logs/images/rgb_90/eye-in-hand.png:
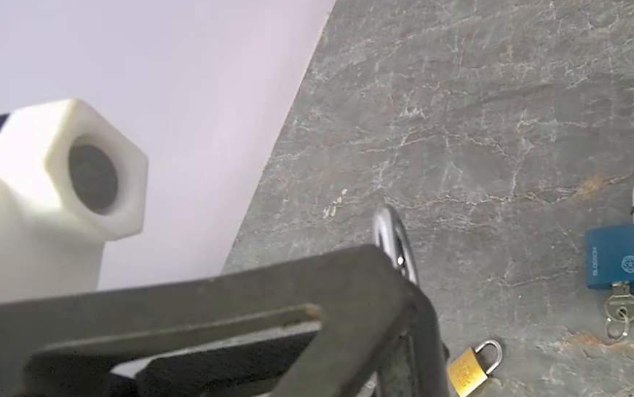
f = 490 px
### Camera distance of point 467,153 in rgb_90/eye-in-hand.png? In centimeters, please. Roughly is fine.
Approximately 40 cm.

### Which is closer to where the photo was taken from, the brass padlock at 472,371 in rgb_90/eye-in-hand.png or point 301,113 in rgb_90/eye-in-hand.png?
The brass padlock at 472,371 in rgb_90/eye-in-hand.png is in front.

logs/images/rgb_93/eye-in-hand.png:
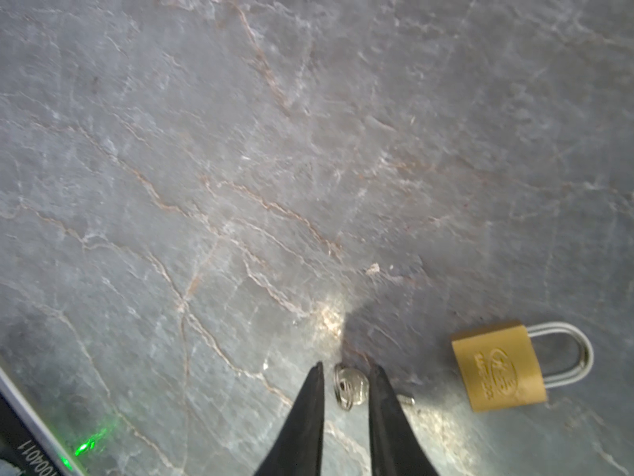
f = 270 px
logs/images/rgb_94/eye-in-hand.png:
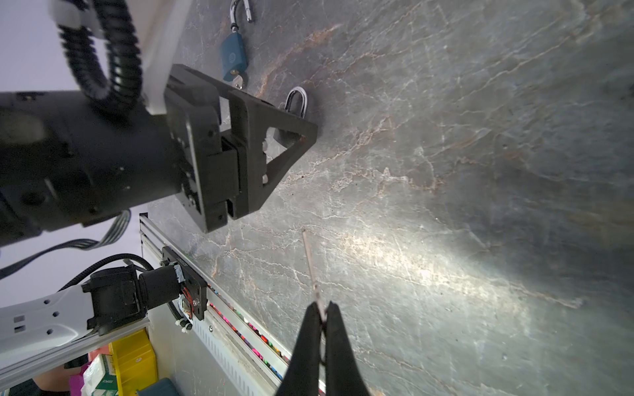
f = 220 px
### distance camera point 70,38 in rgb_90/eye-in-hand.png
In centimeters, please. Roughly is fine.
The camera is 57 cm from point 70,38 in rgb_90/eye-in-hand.png.

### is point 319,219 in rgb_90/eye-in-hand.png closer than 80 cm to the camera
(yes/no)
Yes

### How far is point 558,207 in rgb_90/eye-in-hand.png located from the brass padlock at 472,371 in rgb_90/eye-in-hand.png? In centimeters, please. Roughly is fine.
It's about 12 cm.

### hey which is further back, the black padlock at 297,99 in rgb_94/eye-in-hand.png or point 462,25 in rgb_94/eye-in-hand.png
That would be the black padlock at 297,99 in rgb_94/eye-in-hand.png.

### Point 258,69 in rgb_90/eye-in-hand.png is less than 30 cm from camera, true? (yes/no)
No

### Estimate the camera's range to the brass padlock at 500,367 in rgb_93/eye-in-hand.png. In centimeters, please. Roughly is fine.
8 cm, roughly.

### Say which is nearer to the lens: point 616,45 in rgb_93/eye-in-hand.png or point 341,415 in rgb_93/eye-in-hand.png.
It's point 616,45 in rgb_93/eye-in-hand.png.

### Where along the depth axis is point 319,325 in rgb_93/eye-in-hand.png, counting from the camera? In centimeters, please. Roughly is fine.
Looks like 12 cm.

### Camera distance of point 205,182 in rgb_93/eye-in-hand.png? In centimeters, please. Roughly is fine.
Roughly 13 cm.

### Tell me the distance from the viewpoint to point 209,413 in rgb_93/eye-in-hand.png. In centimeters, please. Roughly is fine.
Depth: 14 cm.

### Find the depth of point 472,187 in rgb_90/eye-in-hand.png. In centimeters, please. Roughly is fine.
Somewhere near 39 cm.

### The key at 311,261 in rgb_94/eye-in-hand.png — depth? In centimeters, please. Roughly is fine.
21 cm from the camera.

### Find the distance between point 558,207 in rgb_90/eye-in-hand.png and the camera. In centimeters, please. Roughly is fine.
It's 32 cm away.

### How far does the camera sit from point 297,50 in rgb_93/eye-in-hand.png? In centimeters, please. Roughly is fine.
Its depth is about 11 cm.

